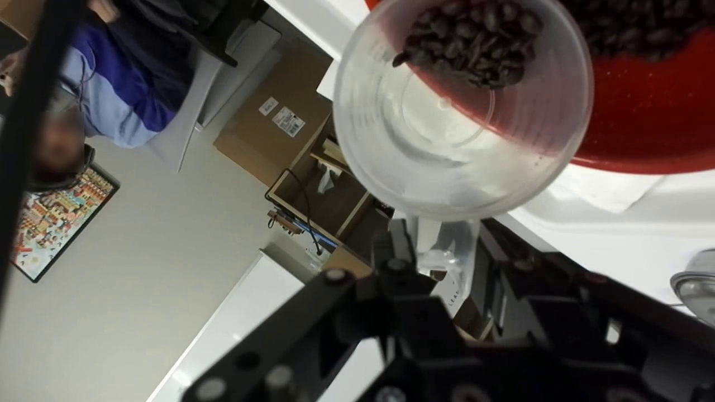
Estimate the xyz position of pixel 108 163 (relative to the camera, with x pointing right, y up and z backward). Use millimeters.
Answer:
(-1466, 219, -2415)

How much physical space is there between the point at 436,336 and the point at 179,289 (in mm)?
2428

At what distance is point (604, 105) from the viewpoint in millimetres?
181

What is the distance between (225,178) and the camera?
7.654 ft

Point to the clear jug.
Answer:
[424,167]

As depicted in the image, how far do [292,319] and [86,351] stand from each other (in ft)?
8.904

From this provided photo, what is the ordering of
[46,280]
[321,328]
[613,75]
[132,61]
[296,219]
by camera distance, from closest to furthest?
[321,328]
[613,75]
[132,61]
[296,219]
[46,280]

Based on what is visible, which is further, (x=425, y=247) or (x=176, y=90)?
(x=176, y=90)

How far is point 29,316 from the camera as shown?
2.300m

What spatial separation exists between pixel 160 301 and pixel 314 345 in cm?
246.4

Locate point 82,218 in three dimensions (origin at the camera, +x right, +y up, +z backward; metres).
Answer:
(-1.564, -0.101, -2.340)

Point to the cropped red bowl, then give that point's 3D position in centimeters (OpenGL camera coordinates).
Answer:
(647, 116), at (11.7, 3.4, -16.4)

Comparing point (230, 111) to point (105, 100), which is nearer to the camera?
point (105, 100)

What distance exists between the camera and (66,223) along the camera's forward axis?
7.687ft

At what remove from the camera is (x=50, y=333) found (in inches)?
89.73

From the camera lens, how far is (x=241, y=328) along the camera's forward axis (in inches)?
87.00

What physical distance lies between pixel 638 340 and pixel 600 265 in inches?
15.54

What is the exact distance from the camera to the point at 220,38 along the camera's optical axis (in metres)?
1.125

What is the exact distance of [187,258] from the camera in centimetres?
228.4
